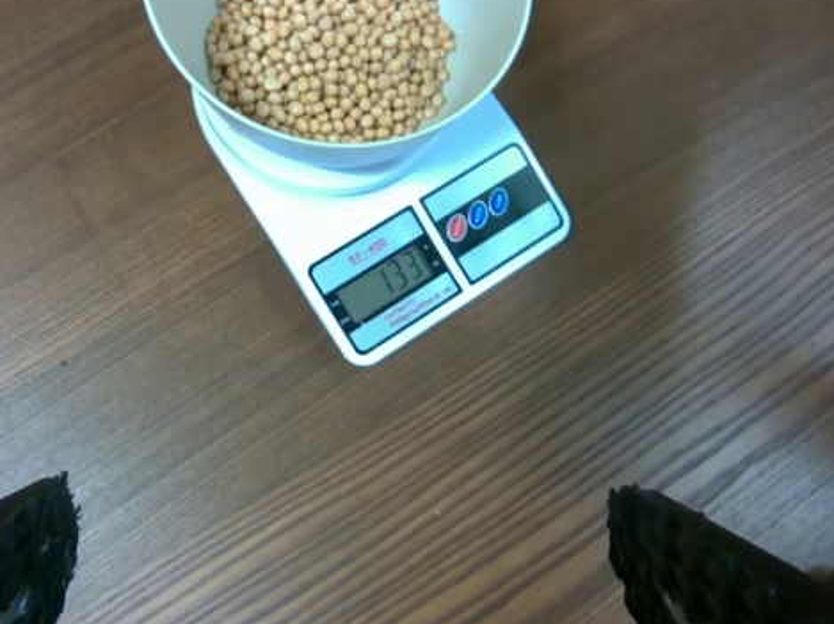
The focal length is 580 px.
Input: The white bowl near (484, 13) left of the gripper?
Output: Nope.
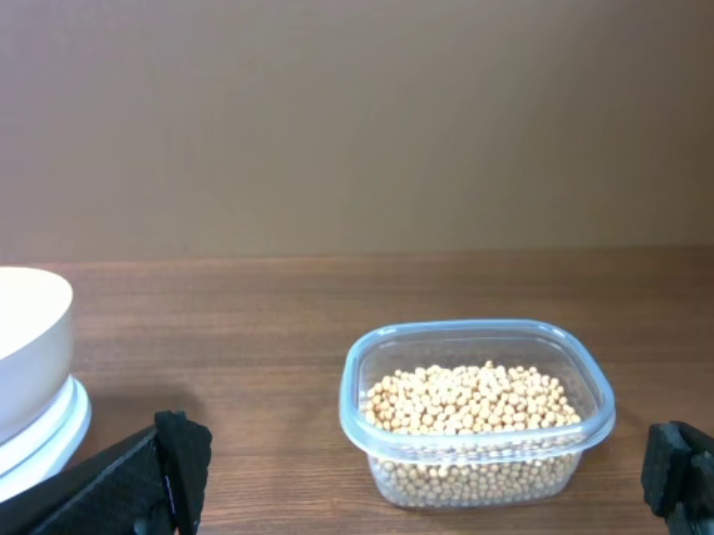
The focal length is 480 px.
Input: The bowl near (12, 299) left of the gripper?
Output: Yep.
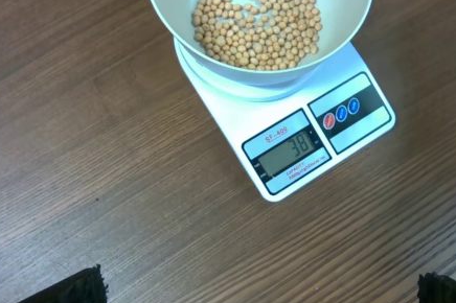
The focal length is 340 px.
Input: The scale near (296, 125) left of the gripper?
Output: Nope.
